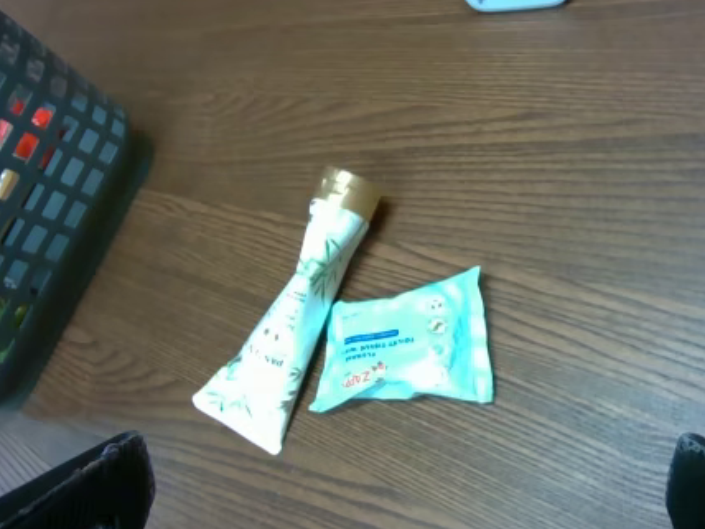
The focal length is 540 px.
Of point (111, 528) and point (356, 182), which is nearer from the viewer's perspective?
point (111, 528)

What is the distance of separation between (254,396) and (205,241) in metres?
0.198

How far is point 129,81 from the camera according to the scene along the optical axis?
0.712 meters

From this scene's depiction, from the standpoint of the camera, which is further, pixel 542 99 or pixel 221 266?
pixel 221 266

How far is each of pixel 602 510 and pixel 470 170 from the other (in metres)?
0.241

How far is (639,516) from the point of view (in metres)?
0.266

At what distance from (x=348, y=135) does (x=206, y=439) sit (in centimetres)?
28.0

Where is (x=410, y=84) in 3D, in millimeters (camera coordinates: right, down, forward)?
(51, -154, 455)

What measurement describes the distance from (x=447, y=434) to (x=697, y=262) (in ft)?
0.603

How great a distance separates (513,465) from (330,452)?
131mm

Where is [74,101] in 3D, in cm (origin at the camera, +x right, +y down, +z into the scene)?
(-25.8, -15.3, 52.8)

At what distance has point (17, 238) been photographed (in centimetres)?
52.5

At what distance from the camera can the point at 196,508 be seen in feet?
1.388

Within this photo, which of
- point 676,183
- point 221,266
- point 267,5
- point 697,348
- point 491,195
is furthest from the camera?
point 267,5

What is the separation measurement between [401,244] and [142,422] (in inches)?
11.03

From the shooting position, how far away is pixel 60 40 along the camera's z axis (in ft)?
2.855

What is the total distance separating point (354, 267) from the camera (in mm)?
420

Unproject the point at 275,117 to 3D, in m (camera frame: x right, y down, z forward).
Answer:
(-0.073, -0.144, 0.533)

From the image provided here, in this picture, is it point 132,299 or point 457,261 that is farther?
point 132,299

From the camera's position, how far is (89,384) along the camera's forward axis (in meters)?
0.542

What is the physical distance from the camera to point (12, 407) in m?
0.596

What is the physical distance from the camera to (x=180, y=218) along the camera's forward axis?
1.828 ft

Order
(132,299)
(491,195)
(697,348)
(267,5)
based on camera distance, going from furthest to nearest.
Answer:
1. (267,5)
2. (132,299)
3. (491,195)
4. (697,348)
